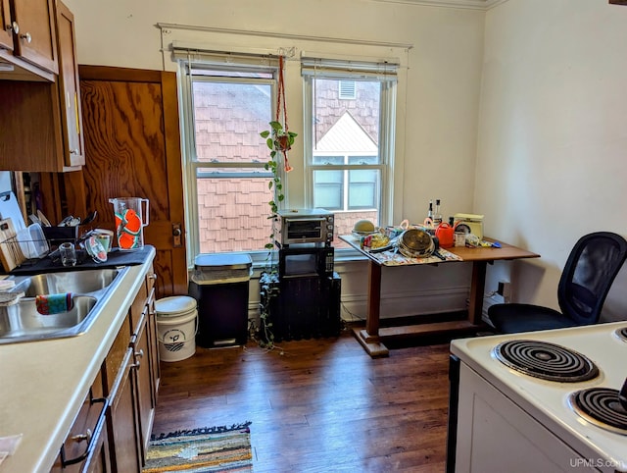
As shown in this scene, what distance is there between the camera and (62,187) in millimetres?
2713

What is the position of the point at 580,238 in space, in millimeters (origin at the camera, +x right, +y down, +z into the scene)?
(1716, 16, 2680)

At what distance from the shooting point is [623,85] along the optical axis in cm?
245

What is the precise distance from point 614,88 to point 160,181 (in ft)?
9.61

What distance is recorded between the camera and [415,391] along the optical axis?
103 inches

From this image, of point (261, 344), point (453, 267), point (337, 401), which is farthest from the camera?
point (453, 267)

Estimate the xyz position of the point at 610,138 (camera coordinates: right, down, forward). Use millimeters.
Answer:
(1811, -594, 2539)

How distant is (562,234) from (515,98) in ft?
3.75

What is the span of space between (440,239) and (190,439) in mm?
2139

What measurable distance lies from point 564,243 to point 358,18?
2.30 meters

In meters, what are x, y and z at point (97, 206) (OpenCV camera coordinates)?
(-1.46, -0.20, 2.81)

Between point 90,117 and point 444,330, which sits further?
point 444,330

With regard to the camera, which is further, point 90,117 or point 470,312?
point 470,312

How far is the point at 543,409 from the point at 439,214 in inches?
113

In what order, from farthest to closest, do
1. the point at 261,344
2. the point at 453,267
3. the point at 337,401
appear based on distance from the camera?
the point at 453,267 → the point at 261,344 → the point at 337,401

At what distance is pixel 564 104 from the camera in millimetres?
2846

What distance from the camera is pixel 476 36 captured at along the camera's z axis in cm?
358

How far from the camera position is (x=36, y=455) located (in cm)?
76

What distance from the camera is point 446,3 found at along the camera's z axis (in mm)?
3453

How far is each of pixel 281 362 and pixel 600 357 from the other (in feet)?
6.90

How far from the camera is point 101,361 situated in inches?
45.5

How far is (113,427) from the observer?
1292mm
